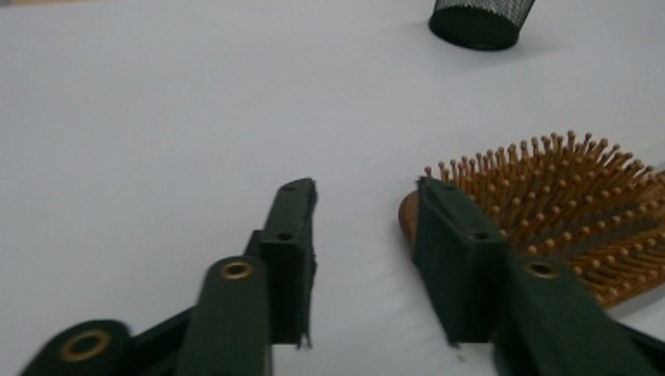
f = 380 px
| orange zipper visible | no |
| the cup z distance from camera | 31 centimeters |
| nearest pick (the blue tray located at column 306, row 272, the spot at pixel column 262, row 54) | no blue tray in this image |
| far object the spot at pixel column 258, row 207 vs the spot at pixel column 317, row 6 | the spot at pixel column 317, row 6 |
